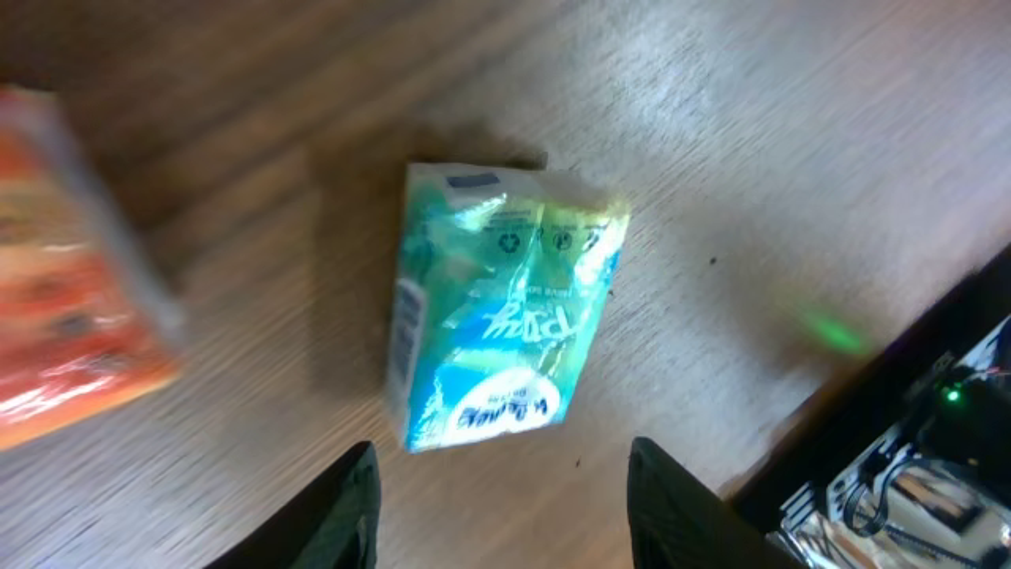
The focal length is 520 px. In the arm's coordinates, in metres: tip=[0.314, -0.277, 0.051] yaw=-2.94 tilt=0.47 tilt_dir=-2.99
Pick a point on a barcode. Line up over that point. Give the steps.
Barcode: pixel (408, 301)
Going straight down, the gripper lands at: (438, 369)
Gap right in the picture ~ -0.002 m
Gap up in the picture ~ 0.012 m
Picture right, in the arm's axes = (cos(yaw), sin(yaw)) = (cos(-2.94), sin(-2.94)) = (-0.980, -0.200)
Picture up, in the arm's axes = (-sin(yaw), cos(yaw)) = (0.200, -0.980)
Move = gap right * picture right + gap up * picture up = -0.002 * (-0.980, -0.200) + 0.012 * (0.200, -0.980) = (0.004, -0.011) m
New position = tip + move = (0.314, -0.277) + (0.004, -0.011) = (0.318, -0.288) m
Distance to move = sqrt(0.004**2 + (-0.011)**2) = 0.012 m
Lined up already (within 0.02 m)? 0.012 < 0.02, so yes
